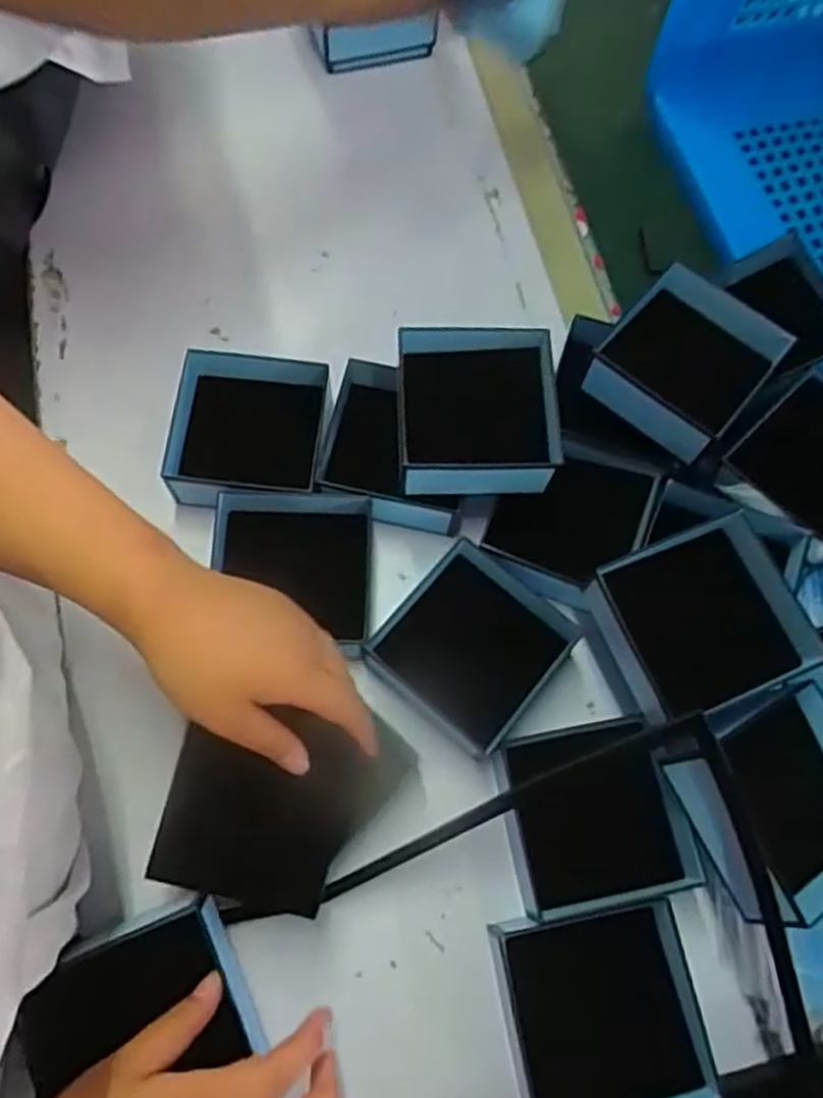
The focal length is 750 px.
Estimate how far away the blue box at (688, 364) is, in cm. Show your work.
Edge pixels: (738, 299), (639, 432)
Actual size: about 11.2 cm
Size in pixels = sqrt((738 - 639)^2 + (432 - 299)^2) = 166 px
Depth = focal length * actual size / size in pixels = 750 * 11.2 / 166 = 50.6 cm
